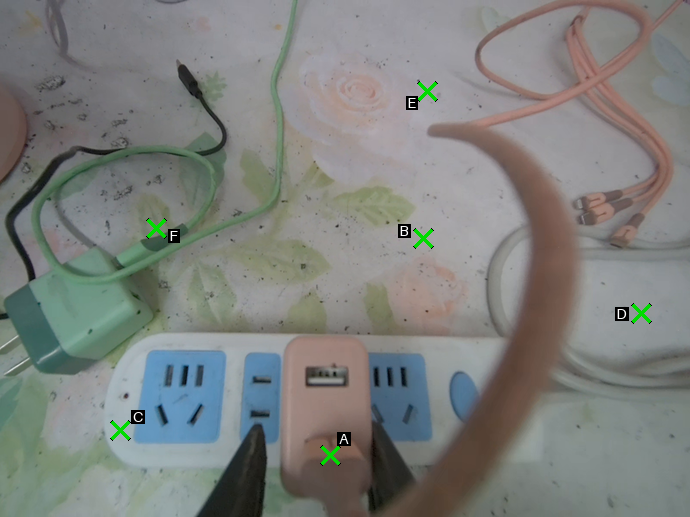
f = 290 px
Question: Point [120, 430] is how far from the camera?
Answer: Close to 10.6 cm.

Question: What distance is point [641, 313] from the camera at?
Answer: The camera is 20.3 cm from point [641, 313].

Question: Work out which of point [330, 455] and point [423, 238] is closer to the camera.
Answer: The nearer one is point [330, 455].

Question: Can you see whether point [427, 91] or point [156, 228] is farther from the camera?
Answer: Point [427, 91] is farther.

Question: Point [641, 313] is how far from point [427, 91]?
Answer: Somewhere around 20.1 cm.

